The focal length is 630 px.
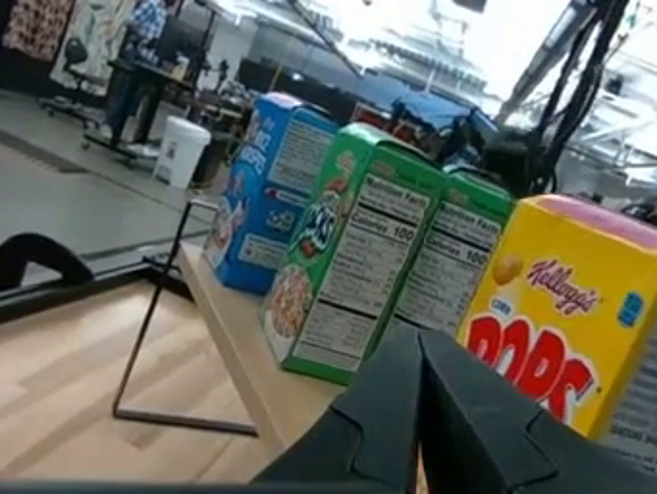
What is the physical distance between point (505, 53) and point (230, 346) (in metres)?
4.846

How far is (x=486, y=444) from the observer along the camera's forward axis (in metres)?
0.065

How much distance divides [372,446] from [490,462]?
12 millimetres

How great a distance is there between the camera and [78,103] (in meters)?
5.491

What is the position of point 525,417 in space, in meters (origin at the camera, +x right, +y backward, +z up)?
(0.023, -0.071, -0.020)

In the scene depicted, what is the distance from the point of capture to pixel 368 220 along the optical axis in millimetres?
310

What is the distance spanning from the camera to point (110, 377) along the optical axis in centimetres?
53.8

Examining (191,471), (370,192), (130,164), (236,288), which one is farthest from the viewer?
(130,164)

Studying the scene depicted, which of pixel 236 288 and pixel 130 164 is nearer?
pixel 236 288

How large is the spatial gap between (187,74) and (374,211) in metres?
5.280

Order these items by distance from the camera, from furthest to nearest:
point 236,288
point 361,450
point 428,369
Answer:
1. point 236,288
2. point 428,369
3. point 361,450

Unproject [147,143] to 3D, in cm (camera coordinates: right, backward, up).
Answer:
(-158.3, -560.2, 90.8)

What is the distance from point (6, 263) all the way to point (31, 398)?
0.218 m

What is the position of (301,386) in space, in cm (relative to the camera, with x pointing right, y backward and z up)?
(-1.3, -31.0, -6.9)

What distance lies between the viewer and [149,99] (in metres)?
5.393

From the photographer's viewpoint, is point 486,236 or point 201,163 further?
point 201,163

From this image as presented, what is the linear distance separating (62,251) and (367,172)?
461 mm

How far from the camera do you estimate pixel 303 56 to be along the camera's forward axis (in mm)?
5207

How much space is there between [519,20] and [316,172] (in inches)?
187.39

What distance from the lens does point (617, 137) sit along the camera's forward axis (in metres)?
4.597

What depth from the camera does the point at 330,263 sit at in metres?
0.313

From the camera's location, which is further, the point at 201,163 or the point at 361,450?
the point at 201,163

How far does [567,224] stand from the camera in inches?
7.60
